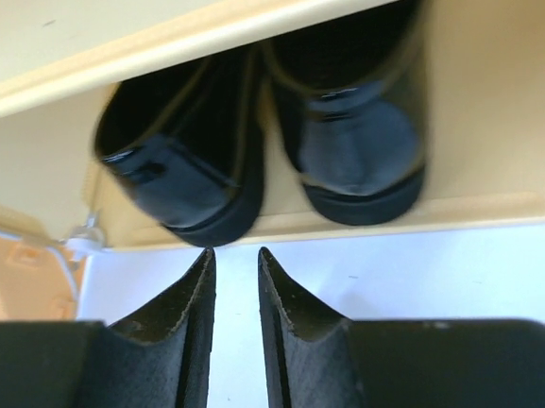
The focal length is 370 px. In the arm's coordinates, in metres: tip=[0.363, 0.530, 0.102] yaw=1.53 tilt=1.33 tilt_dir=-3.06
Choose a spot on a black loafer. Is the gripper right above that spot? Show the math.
Black loafer: pixel (180, 140)
Spot straight below the gripper: (298, 295)
Error right in the image ≈ -0.029 m
Error up in the image ≈ 0.063 m
Image right, in the arm's axes = (cos(yaw), sin(yaw)) = (cos(1.53), sin(1.53)) = (0.041, 0.999)
Image up, in the arm's axes = (-sin(yaw), cos(yaw)) = (-0.999, 0.041)
Move = error right × image right + error up × image up = -0.029 × (0.041, 0.999) + 0.063 × (-0.999, 0.041) = (-0.064, -0.026) m
Goal = tip + move = (0.363, 0.530) + (-0.064, -0.026) = (0.299, 0.504) m
Length of the move = √((-0.064)² + (-0.026)²) = 0.069 m
Lined up (within 0.02 m)? 0.069 ≥ 0.02, so no
